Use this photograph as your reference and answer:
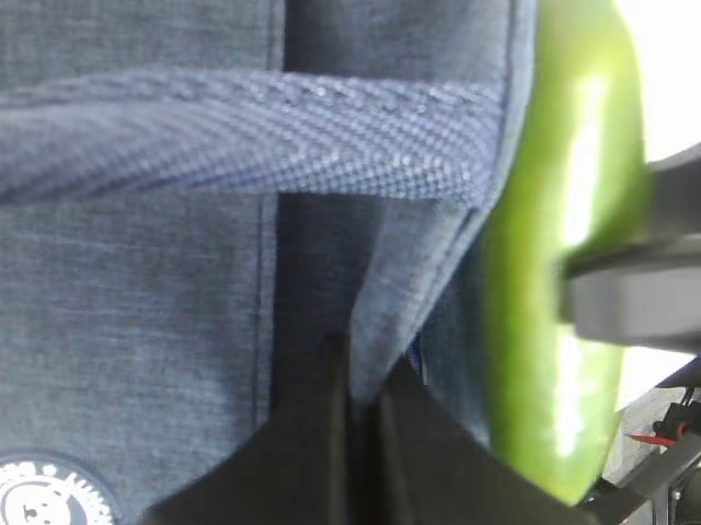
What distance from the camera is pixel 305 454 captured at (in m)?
0.072

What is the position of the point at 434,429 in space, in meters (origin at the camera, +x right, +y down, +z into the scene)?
(0.012, 0.027, 0.080)

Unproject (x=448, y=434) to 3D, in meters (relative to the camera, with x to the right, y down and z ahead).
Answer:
(0.014, 0.028, 0.079)

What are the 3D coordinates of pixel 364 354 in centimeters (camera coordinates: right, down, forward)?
(0.3, 2.2, 10.5)

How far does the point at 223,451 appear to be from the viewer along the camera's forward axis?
0.124 m

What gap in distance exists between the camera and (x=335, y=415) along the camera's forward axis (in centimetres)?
8.4

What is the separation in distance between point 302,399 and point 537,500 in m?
0.039

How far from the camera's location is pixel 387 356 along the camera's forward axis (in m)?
0.104

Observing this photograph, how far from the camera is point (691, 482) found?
0.510 m

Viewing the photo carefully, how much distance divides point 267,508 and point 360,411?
0.044 m

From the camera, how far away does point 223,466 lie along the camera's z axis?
68 millimetres

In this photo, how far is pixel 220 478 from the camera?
65 millimetres

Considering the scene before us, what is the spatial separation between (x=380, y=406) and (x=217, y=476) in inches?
1.22

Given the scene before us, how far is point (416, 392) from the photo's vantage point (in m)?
0.092

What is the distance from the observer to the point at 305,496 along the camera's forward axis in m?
0.061
